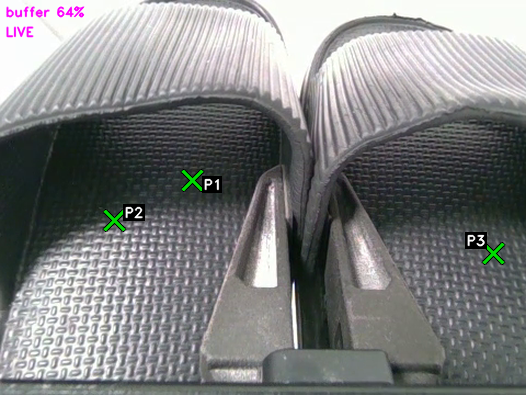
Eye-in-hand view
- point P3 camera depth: 141 mm
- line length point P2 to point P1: 35 mm
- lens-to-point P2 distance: 146 mm
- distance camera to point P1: 155 mm
